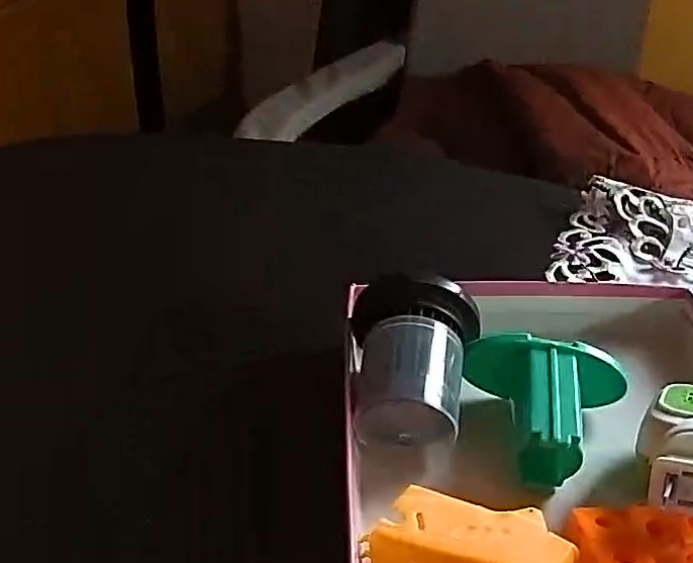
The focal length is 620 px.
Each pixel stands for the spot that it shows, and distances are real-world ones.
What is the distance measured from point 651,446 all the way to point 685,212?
278mm

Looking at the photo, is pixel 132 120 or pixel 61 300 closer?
pixel 61 300

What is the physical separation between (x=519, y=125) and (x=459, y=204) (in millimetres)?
336

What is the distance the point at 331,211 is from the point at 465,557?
306mm

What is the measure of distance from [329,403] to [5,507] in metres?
0.160

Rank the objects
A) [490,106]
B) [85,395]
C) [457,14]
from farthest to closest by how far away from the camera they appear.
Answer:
[457,14] > [490,106] > [85,395]

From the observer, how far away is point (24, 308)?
368 mm

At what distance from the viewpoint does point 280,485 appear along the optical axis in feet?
0.797

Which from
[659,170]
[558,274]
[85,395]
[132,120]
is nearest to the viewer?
[85,395]

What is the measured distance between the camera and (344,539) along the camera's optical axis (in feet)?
0.718

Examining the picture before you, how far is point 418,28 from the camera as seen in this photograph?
0.985m

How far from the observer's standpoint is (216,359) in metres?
0.313

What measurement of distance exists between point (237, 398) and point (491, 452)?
4.74 inches

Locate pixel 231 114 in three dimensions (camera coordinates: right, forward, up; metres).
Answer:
(-0.274, 1.435, 0.405)

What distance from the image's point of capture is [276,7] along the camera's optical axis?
1.360m

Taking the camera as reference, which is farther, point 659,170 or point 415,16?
point 415,16

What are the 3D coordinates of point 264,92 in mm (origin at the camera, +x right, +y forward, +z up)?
(-204, 1466, 467)

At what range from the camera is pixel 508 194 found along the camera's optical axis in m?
0.473

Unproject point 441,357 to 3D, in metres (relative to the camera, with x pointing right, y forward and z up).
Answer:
(0.038, 0.241, -0.030)

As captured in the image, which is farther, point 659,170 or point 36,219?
point 659,170

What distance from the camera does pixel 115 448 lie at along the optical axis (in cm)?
26.4

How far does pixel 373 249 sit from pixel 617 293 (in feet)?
0.519

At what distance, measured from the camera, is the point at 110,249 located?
42.1 centimetres
